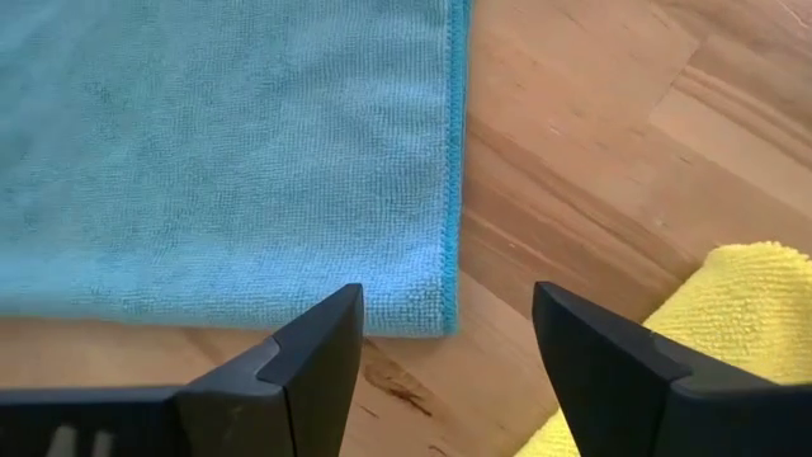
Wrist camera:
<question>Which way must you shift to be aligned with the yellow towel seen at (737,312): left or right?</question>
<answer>Right</answer>
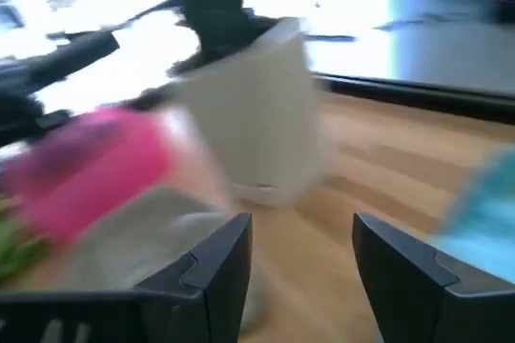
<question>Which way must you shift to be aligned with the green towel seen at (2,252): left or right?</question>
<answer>Left</answer>
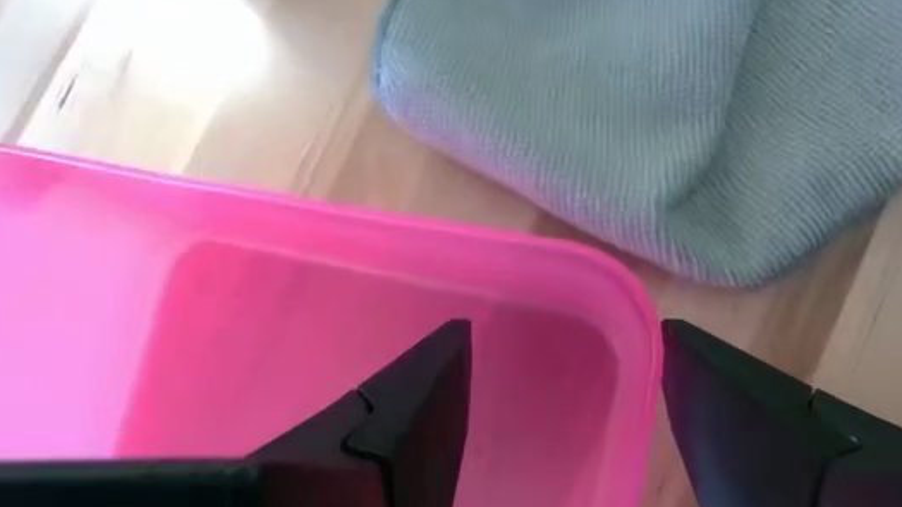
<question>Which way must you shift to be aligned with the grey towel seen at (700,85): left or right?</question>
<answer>Right</answer>
